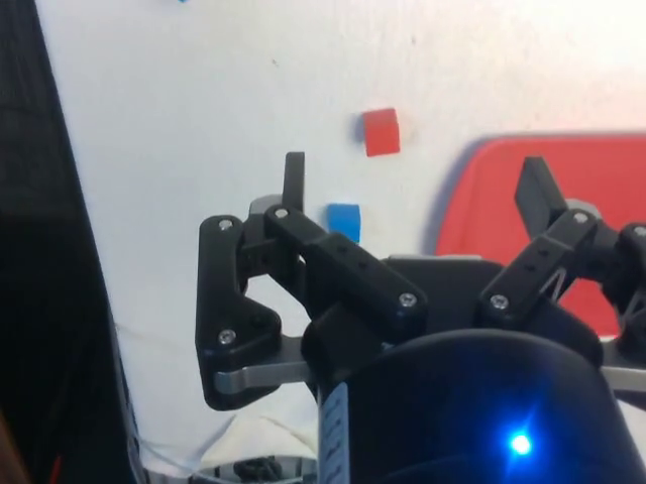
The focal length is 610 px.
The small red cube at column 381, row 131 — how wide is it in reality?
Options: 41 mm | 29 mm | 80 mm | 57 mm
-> 29 mm
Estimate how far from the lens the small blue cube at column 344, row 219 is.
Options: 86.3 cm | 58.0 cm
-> 58.0 cm
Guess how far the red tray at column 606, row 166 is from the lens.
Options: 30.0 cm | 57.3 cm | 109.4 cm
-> 57.3 cm
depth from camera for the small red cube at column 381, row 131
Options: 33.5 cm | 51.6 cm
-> 51.6 cm
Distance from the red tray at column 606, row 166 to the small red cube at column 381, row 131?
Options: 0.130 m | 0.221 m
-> 0.221 m
